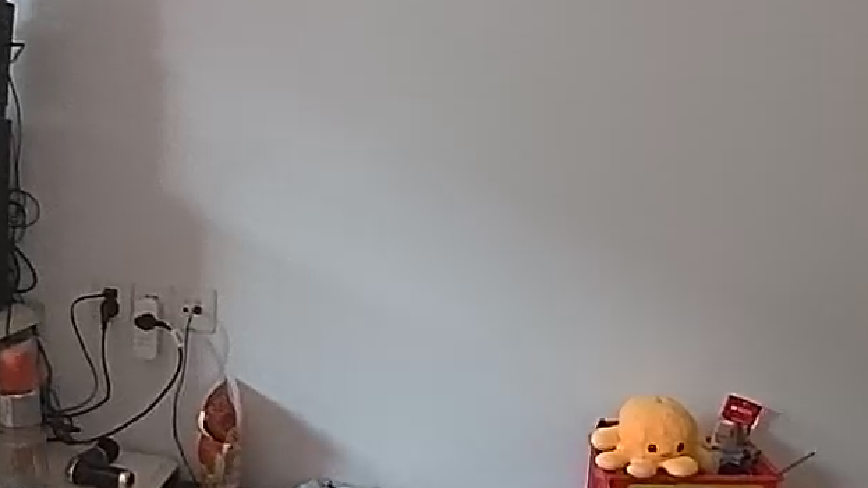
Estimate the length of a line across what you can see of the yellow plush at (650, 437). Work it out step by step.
Actual span ≈ 18.9 cm
Endpoints: (592, 437), (700, 437)
Apparent span = 700 - 592 = 108 px
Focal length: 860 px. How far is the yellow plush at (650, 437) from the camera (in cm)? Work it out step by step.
Distance from the camera = focal length * actual span / apparent span = 860 * 18.9 / 108 = 150.5 cm
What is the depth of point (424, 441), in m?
1.602
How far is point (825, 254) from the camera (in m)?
1.569
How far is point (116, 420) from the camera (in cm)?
158.7
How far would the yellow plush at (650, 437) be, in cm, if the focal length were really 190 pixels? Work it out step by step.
Distance from the camera = focal length * actual span / apparent span = 190 * 18.9 / 108 = 33.2 cm
